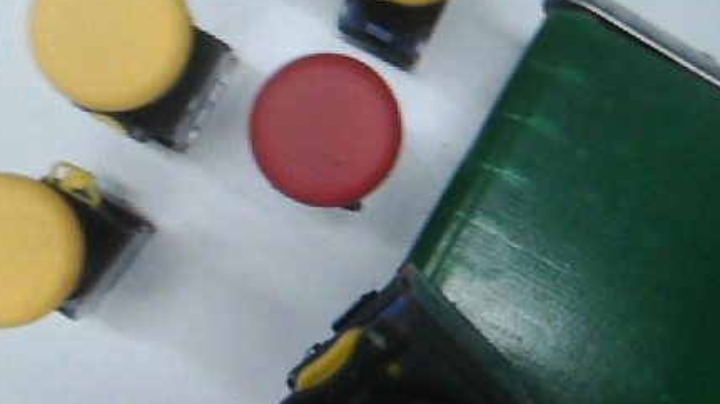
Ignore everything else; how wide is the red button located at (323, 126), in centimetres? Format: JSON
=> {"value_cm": 3.6}
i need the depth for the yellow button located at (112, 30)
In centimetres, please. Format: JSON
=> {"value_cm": 19.8}
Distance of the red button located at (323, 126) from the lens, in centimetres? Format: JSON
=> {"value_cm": 20.2}
